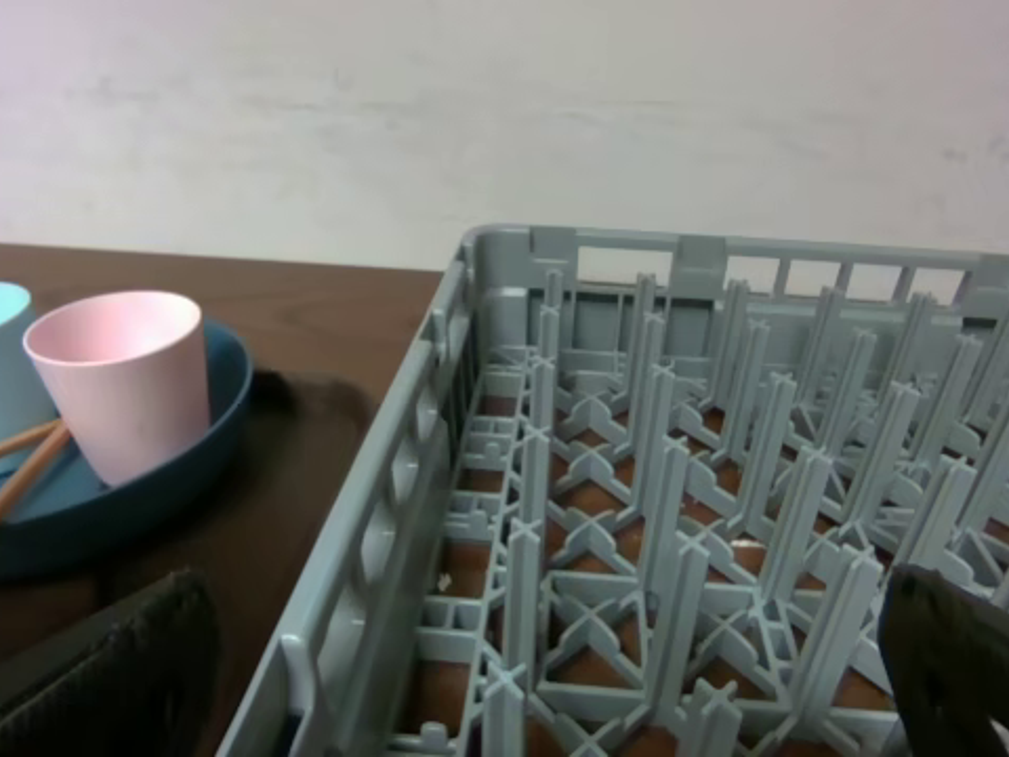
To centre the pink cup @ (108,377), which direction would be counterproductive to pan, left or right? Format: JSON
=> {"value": "right"}
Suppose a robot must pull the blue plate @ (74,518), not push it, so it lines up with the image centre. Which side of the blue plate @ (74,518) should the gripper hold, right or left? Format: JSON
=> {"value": "right"}
